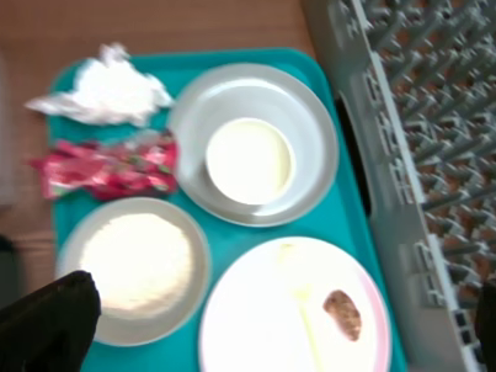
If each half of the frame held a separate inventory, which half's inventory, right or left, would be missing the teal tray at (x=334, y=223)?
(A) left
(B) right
A

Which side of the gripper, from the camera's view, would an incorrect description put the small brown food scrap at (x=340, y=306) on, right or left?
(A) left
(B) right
A

